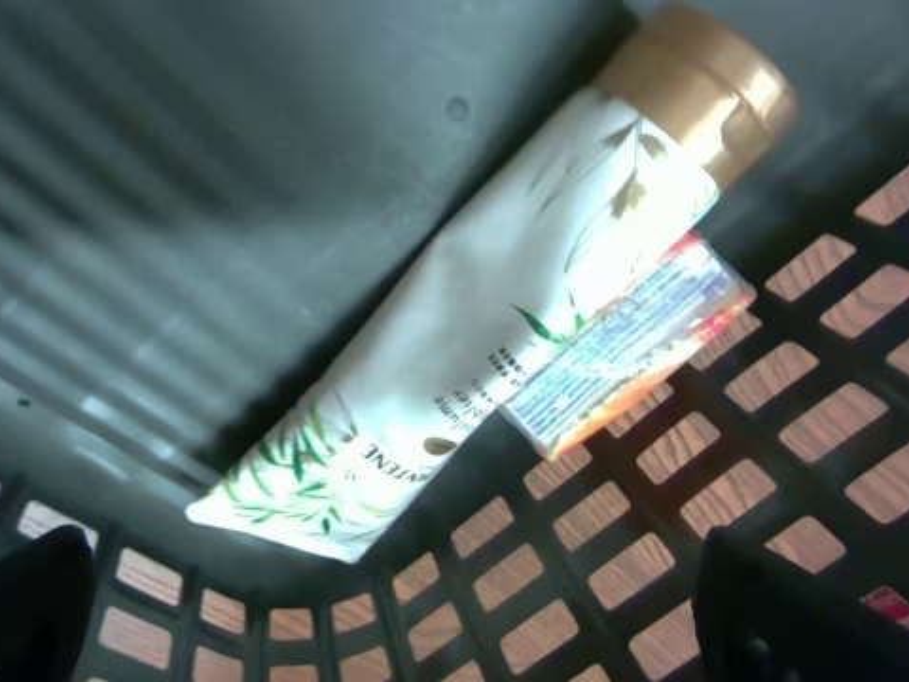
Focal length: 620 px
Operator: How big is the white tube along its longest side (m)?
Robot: 0.210 m
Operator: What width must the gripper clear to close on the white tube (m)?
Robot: 0.052 m
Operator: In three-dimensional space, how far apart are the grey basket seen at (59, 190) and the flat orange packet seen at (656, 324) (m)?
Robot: 0.176 m
